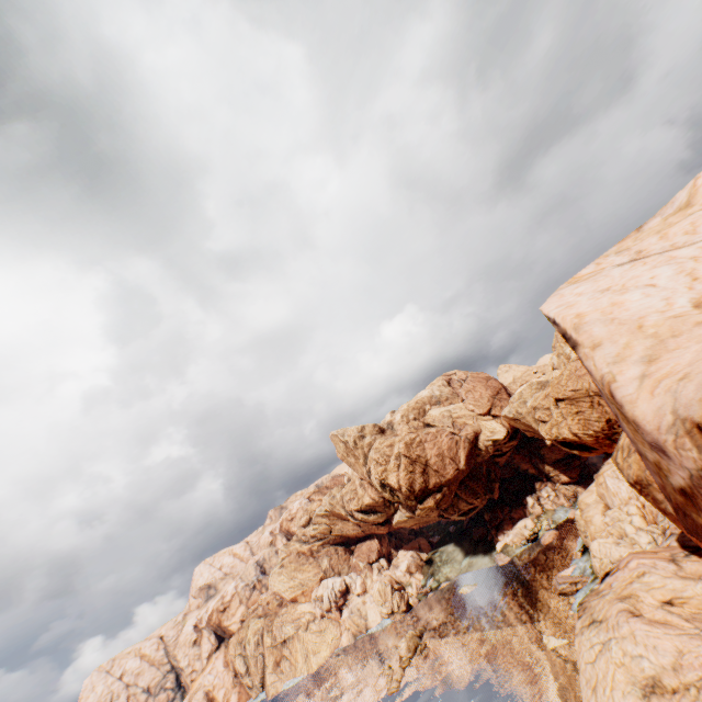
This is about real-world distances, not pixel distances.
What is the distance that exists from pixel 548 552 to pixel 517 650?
27.1m

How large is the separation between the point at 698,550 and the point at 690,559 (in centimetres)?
193

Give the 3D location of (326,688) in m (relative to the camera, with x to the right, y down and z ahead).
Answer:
(-5.03, 68.77, 71.56)

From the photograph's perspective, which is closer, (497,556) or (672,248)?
(672,248)

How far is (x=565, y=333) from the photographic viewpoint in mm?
9172

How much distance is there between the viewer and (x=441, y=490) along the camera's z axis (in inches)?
2960

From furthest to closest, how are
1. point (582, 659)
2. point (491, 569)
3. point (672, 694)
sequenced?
point (491, 569), point (582, 659), point (672, 694)

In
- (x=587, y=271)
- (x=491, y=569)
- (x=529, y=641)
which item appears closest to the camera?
(x=587, y=271)

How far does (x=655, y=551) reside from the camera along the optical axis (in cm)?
1973

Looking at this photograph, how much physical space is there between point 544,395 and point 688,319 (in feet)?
213

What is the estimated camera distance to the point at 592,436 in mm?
55000

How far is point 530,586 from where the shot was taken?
60531 millimetres

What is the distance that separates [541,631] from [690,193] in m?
58.4

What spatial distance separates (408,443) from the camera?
76750mm

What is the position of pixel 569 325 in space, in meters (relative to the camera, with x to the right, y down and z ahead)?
(5.60, -0.66, 8.98)

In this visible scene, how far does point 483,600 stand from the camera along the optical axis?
6606 cm

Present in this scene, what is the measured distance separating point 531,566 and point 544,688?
3210cm

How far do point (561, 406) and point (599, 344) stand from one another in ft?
194

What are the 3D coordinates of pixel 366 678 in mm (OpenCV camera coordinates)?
(2945, 60633, 65000)

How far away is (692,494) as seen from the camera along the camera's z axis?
242 inches

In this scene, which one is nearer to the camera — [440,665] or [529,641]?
[529,641]

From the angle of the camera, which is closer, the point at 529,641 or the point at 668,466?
the point at 668,466

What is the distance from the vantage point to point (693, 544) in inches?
785
